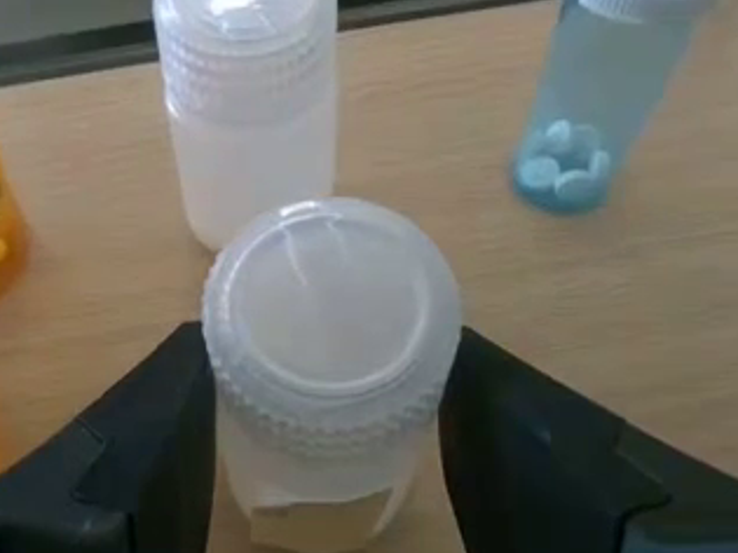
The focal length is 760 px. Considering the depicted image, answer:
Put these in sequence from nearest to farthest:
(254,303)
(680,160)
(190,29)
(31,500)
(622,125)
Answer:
(31,500), (254,303), (190,29), (622,125), (680,160)

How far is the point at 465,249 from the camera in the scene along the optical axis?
0.174 metres

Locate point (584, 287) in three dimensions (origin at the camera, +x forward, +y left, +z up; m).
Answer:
(0.171, -0.045, -0.002)

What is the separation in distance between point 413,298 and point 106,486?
42 millimetres

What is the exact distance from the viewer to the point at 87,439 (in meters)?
0.069

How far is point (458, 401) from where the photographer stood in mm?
96

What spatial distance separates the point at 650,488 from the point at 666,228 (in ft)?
0.412

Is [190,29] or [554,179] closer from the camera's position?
[190,29]

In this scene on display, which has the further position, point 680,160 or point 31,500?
point 680,160

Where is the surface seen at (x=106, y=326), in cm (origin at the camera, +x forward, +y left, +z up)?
(15.5, 5.6, -1.1)

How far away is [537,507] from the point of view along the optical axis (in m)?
0.078

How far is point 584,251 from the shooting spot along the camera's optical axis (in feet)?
0.579

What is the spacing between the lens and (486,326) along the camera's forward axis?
16.4cm

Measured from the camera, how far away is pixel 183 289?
0.162 m

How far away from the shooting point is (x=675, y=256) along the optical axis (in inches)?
7.00

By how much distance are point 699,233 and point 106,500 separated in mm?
157

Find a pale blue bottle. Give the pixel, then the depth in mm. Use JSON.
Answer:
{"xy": [615, 59], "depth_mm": 145}

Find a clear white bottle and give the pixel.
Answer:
(326, 373)

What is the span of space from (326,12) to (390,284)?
59 millimetres
